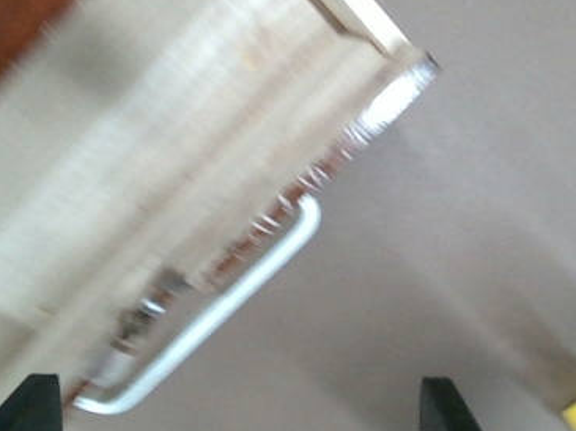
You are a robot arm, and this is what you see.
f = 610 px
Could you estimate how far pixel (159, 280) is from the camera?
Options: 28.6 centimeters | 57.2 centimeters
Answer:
28.6 centimeters
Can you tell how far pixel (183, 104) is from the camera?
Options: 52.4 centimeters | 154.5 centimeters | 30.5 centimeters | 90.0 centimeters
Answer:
30.5 centimeters
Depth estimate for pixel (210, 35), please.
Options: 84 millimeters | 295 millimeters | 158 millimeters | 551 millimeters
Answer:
295 millimeters
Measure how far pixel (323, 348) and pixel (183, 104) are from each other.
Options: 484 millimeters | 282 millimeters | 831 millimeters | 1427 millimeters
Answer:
282 millimeters
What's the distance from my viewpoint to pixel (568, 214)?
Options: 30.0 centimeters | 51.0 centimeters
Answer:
51.0 centimeters
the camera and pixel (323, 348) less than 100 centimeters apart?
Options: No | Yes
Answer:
Yes
